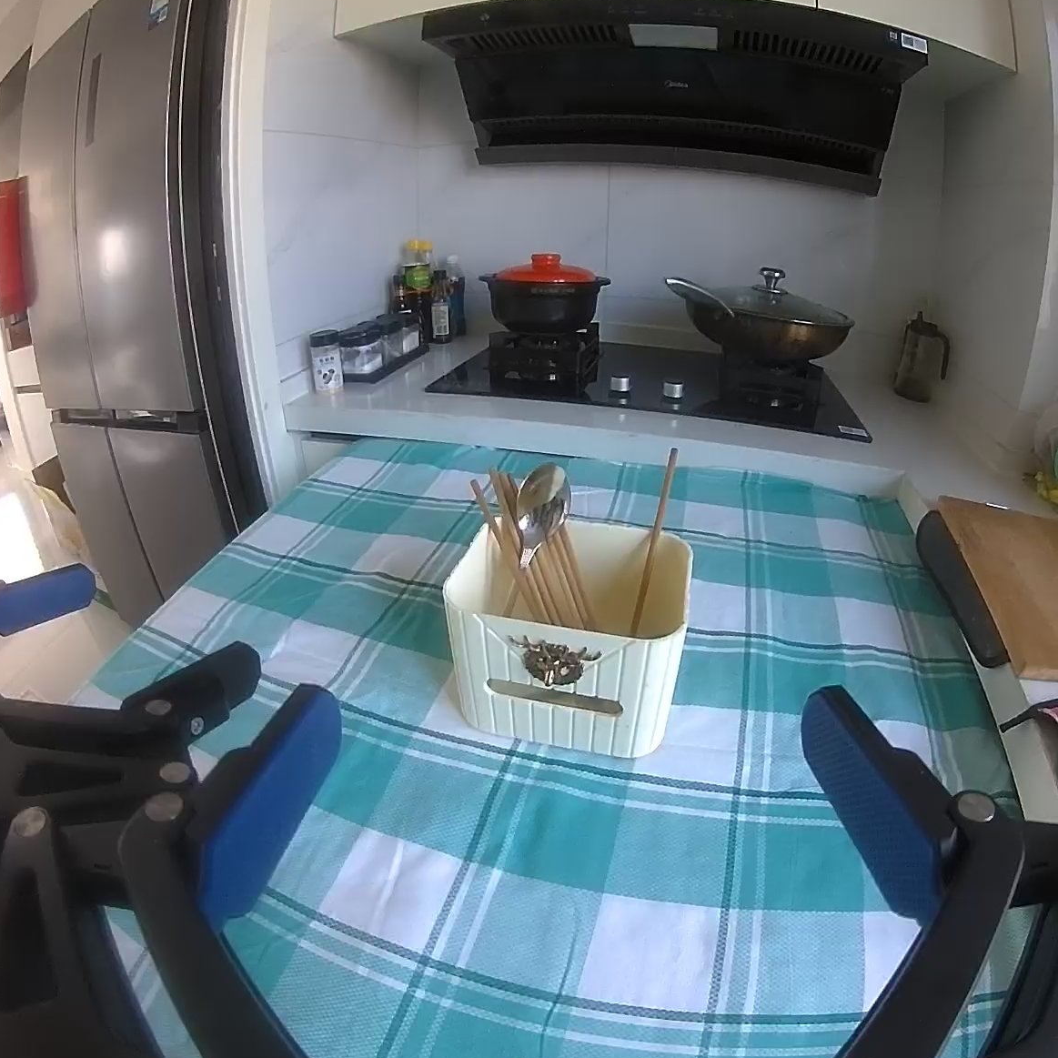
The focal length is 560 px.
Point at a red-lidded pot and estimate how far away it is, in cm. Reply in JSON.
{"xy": [547, 297], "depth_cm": 94.5}
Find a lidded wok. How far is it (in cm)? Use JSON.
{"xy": [770, 325], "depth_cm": 81.8}
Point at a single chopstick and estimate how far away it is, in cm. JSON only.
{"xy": [655, 538], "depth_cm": 42.8}
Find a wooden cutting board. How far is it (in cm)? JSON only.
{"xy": [1042, 593], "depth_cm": 42.0}
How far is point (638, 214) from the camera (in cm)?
112.3
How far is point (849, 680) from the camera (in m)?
0.447
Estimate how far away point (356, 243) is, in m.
1.005
